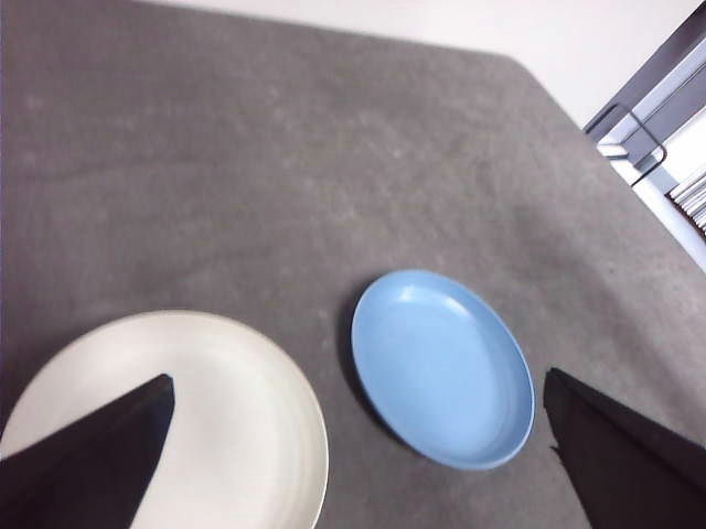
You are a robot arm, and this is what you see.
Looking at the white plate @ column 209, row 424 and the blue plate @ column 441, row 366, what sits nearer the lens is the white plate.
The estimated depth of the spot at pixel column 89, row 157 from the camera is 45.8 centimetres.
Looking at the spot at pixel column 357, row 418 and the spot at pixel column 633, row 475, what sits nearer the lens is the spot at pixel column 633, row 475.
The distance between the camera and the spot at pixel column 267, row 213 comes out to 51.8 centimetres.
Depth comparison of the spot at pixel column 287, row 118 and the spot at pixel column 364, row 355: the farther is the spot at pixel column 287, row 118.
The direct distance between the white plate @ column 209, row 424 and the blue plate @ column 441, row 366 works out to 23.0 centimetres.
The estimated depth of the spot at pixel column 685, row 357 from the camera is 72.7 centimetres.
